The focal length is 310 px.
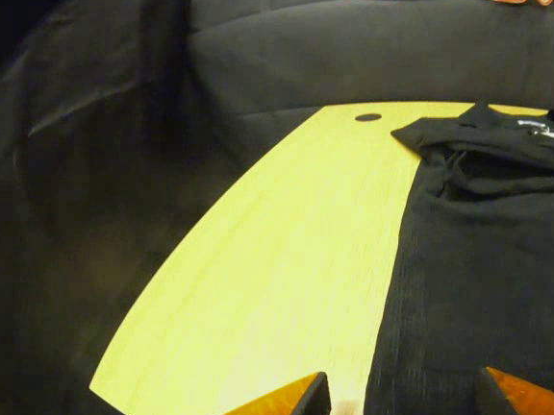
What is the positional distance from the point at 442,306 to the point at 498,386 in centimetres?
8.2

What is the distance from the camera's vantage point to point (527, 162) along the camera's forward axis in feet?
0.753

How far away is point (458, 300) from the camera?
158mm

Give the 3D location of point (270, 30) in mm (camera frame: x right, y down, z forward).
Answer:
(-75, -534, 698)

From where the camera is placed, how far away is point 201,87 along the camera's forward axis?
87.3 centimetres

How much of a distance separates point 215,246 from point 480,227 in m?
0.250

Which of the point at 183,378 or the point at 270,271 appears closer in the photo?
the point at 183,378

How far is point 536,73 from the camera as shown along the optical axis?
0.460 m

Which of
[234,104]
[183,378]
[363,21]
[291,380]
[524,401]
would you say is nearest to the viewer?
[524,401]

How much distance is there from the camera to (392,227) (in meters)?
0.249

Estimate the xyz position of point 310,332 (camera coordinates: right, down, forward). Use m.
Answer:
(0.017, 0.092, 0.183)

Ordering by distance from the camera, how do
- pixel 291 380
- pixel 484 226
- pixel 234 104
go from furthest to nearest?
1. pixel 234 104
2. pixel 484 226
3. pixel 291 380

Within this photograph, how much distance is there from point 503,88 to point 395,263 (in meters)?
0.649

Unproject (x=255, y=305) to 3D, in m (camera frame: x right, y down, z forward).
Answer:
(-0.020, 0.081, 0.221)

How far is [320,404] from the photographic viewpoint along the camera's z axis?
111mm

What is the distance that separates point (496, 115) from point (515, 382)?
0.503 m

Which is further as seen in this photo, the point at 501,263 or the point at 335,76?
the point at 335,76

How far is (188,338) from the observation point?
21.1cm

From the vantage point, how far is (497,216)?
209 millimetres

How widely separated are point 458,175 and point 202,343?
0.278 meters

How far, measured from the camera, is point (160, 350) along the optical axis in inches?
8.24

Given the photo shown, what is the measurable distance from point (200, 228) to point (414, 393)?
29.2 cm

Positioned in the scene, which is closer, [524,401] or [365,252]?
[524,401]
